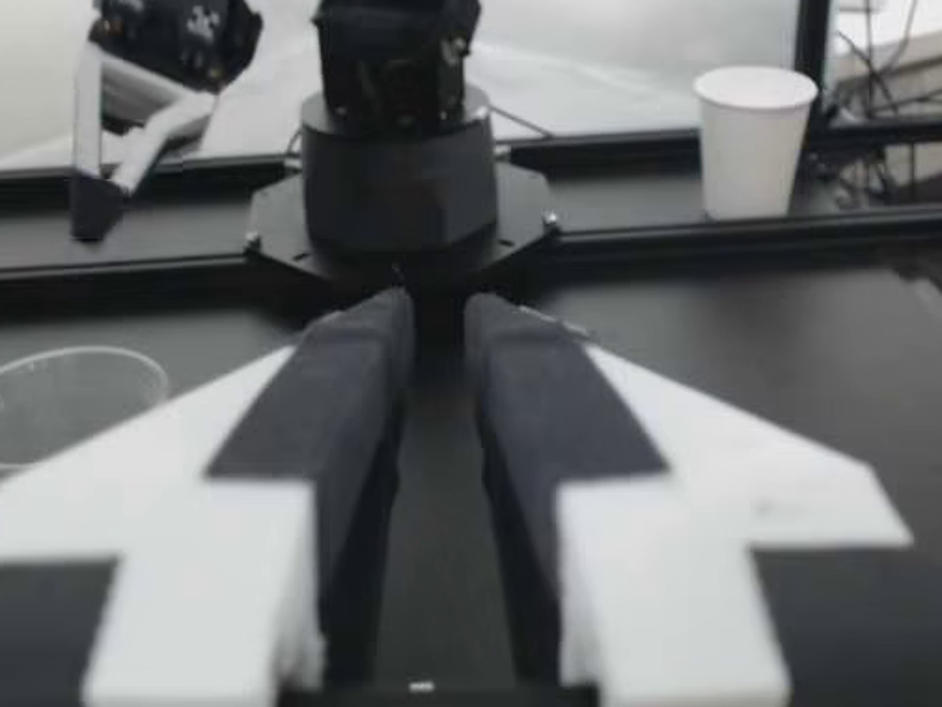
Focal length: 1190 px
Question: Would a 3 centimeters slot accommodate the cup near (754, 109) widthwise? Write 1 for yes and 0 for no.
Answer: 0

